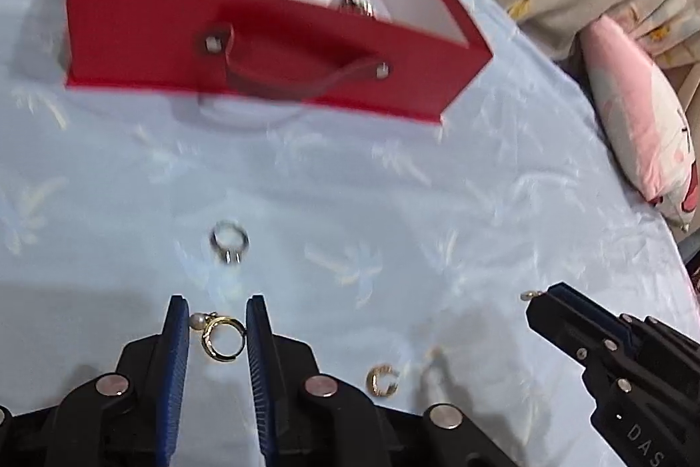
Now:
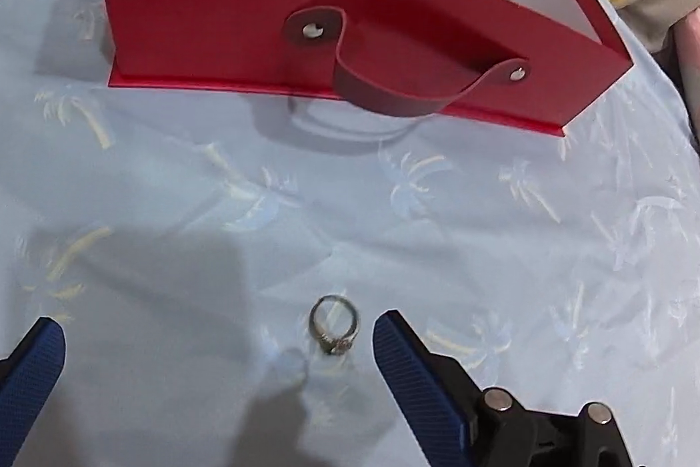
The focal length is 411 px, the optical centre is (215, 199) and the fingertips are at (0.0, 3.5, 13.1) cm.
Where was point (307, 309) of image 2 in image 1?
[208, 232]
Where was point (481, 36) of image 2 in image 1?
[348, 44]
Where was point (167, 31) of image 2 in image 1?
[109, 46]
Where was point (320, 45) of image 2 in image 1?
[218, 54]
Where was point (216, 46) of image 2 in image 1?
[144, 57]
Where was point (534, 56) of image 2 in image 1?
[395, 57]
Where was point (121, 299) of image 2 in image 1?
[74, 226]
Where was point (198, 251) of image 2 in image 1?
[129, 195]
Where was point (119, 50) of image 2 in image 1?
[74, 61]
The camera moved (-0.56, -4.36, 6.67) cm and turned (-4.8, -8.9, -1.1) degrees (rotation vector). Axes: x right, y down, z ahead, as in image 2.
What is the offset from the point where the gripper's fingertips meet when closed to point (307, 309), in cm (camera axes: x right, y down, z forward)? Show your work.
Match in image 1: (208, 232)
Lens distortion: small
Corrected for the turn = (208, 232) rotated by (4.8, 8.9, 1.1) degrees = (272, 198)
Parallax in y = 198 - 309 = -111 px
Pixels from centre = 198 - 199 = -1 px
Depth = (focal length × move down - pixels from centre × move ahead) / parallax = (411 × (-4.36) - (-1) × 6.67) / (-111) = (-1791.96 - (-6.67)) / (-111) = -1785.29 / (-111) = 16.1 cm
Right of the camera ≈ 3.7 cm
Down from the camera ≈ 4.5 cm
From the fingertips = (right, down, depth) - fingertips = (3.7, 4.5, 16.1) - (0.0, 3.5, 13.1) = (3.7, 1.0, 3.0) cm
If I closed now, would that point be between the fingertips? no
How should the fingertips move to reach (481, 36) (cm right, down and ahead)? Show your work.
Match in image 1: (348, 44)
Lens distortion: too large to triangulate
Depth by eye ≈ 16.4 cm
Right of the camera ≈ 13.5 cm
Down from the camera ≈ -8.3 cm
From the fingertips = (right, down, depth) - fingertips = (13.5, -8.3, 16.4) - (0.0, 3.5, 13.1) = (13.5, -11.8, 3.3) cm
If I closed now, would that point be between the fingertips? no
